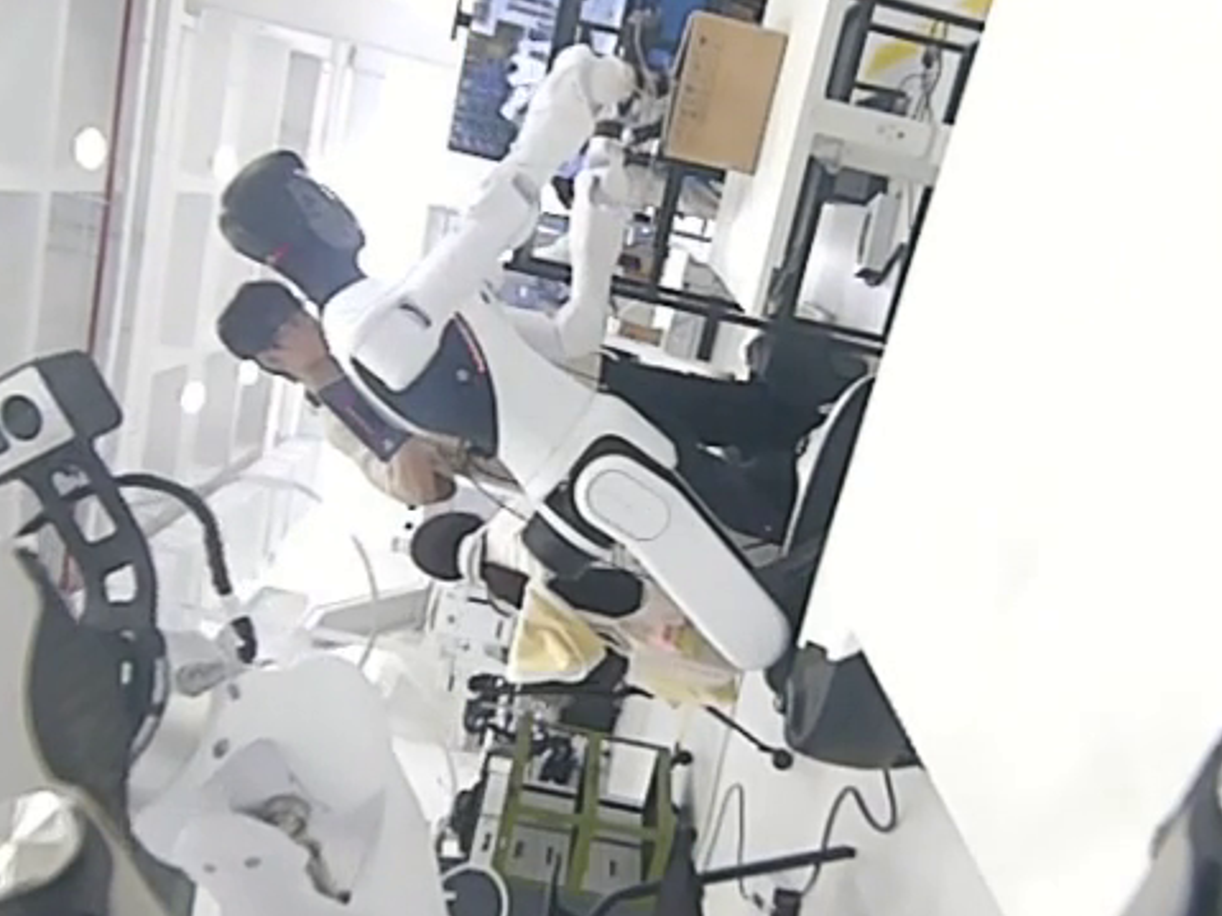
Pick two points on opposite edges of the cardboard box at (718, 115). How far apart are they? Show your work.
Actual size: about 23.1 cm
Edge pixels: (707, 167), (740, 20)
Apparent size = sqrt((740 - 707)^2 + (167 - 20)^2) = 151 px
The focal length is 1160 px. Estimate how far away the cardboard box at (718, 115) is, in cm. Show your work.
Depth = focal length * actual size / apparent size = 1160 * 23.1 / 151 = 177.5 cm
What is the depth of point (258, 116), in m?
5.471
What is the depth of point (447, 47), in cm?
524.9
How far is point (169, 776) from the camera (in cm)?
43.3
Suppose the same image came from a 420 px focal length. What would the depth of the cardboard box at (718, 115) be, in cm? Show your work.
Depth = focal length * actual size / apparent size = 420 * 23.1 / 151 = 64.3 cm
